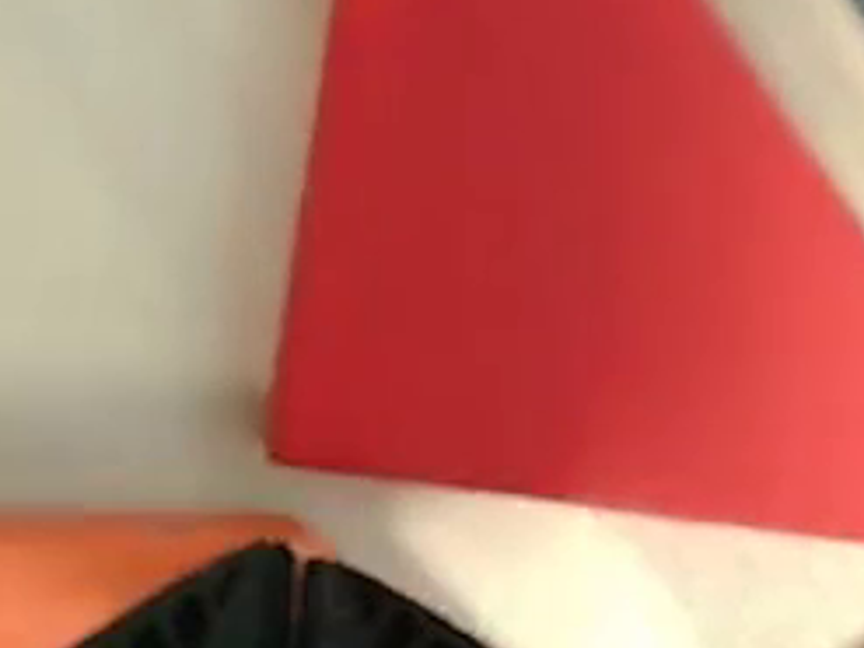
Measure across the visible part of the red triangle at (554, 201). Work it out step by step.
Physical size ≈ 4.5 cm
Edge pixels: (274, 391), (747, 71)
Size in the image = sqrt((747 - 274)^2 + (391 - 71)^2) = 571 px
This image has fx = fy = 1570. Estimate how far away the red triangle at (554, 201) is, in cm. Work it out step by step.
Depth = focal length * physical size / size in the image = 1570 * 4.5 / 571 = 12.4 cm
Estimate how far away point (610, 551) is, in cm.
13.4
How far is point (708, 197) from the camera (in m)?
0.124
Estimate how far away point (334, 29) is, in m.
0.121
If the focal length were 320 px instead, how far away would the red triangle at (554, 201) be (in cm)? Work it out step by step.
Depth = focal length * physical size / size in the image = 320 * 4.5 / 571 = 2.5 cm
